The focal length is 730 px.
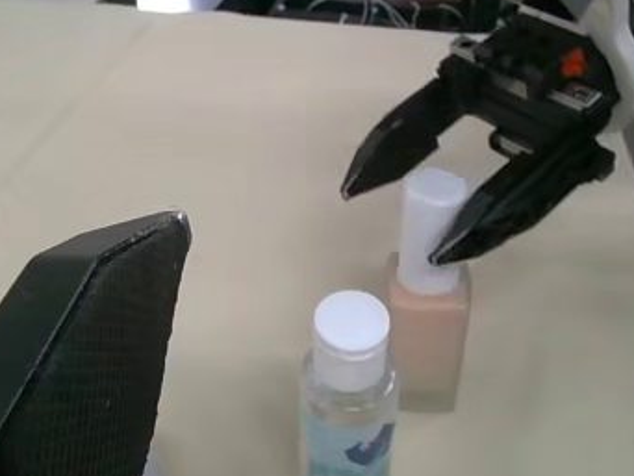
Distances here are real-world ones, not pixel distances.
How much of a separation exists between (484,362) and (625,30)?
160 millimetres

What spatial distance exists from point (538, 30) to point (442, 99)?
52mm

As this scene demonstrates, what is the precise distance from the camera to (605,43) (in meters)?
0.27

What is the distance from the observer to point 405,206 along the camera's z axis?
27.3cm

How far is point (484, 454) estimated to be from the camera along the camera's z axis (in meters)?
0.30

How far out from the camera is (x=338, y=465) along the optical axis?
24.1 centimetres

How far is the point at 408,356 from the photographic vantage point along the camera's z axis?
30.6 centimetres

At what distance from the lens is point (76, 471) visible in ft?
0.23

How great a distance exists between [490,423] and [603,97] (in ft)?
0.47

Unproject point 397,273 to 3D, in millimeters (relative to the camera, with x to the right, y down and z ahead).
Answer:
(32, 14, 294)

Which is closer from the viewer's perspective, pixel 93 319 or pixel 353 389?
pixel 93 319

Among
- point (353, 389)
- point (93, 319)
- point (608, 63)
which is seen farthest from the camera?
point (608, 63)

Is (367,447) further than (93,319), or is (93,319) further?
(367,447)

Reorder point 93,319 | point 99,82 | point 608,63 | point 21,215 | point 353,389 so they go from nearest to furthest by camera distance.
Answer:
point 93,319
point 353,389
point 608,63
point 21,215
point 99,82

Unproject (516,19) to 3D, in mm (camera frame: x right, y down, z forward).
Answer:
(84, -93, 298)

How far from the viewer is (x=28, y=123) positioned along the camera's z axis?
51.5 centimetres

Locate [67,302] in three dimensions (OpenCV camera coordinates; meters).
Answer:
(-0.023, 0.006, 0.070)

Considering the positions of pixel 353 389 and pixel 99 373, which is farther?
pixel 353 389

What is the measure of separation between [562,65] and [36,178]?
328 millimetres

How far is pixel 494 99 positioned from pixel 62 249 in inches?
10.14

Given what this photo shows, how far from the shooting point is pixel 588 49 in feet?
0.91

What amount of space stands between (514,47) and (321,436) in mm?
173

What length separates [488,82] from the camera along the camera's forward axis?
307mm
